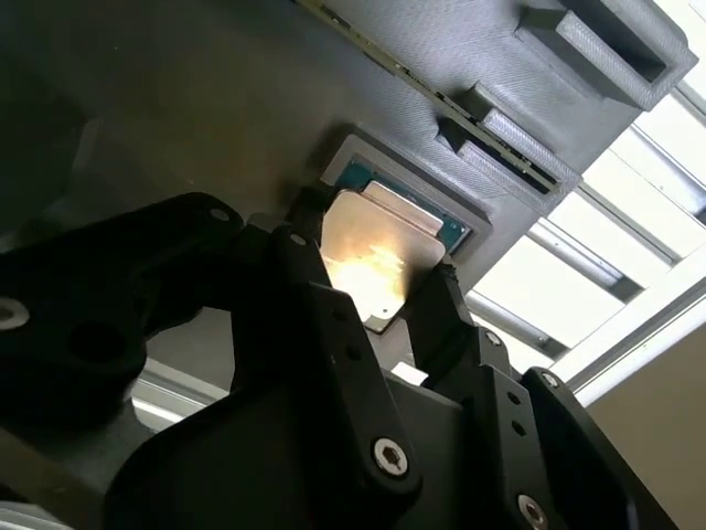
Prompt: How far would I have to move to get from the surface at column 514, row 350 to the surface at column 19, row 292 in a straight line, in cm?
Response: 18.5 centimetres.

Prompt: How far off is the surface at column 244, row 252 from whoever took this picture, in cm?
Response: 10.7 centimetres.

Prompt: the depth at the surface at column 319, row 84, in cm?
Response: 13.1 centimetres.

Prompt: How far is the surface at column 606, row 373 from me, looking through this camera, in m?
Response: 0.204 metres.

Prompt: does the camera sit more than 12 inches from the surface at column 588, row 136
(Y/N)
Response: N.

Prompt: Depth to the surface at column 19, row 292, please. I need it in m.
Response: 0.063 metres.

